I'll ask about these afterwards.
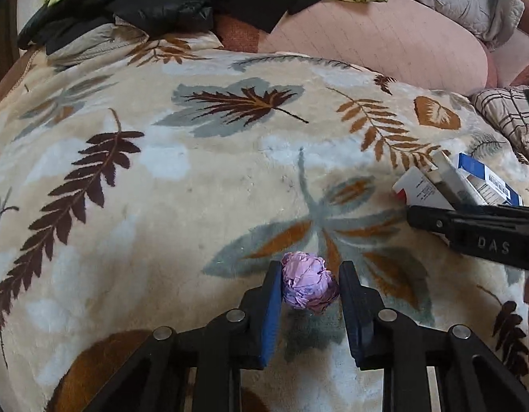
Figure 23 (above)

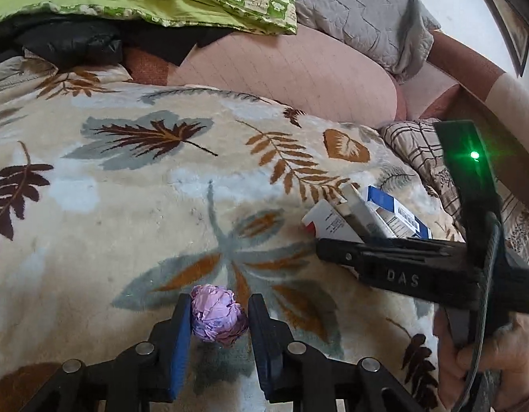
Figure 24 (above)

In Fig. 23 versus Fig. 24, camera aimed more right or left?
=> Left
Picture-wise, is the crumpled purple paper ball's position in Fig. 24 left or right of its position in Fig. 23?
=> Left
